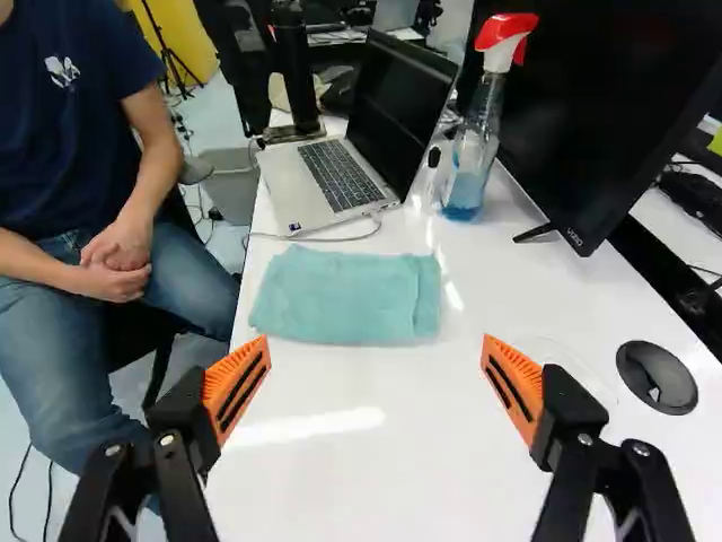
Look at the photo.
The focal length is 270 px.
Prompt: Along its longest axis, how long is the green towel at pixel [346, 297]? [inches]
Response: 9.6in

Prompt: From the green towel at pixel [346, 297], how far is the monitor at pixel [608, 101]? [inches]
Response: 15.2in

